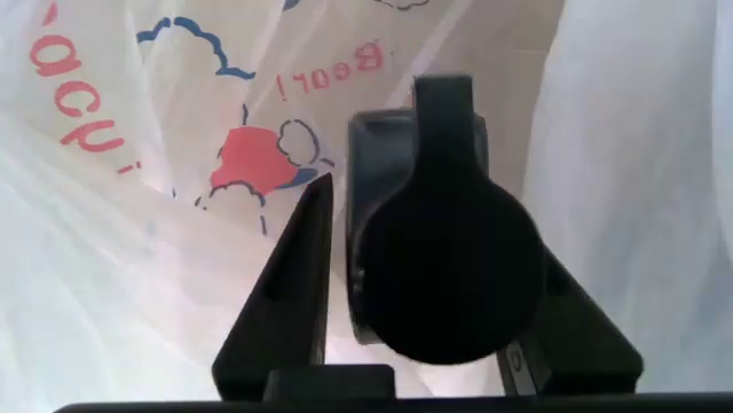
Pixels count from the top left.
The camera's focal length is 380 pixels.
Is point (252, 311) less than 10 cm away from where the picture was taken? yes
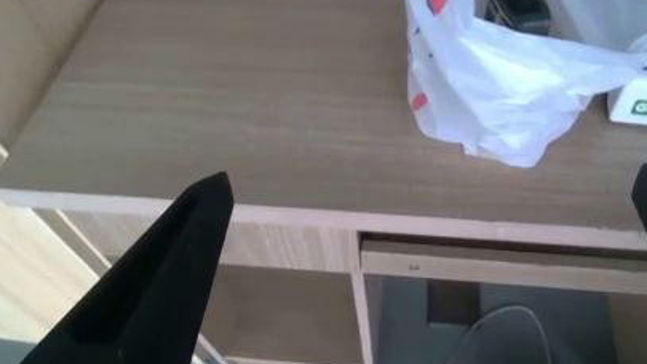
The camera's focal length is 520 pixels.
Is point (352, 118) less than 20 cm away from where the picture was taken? no
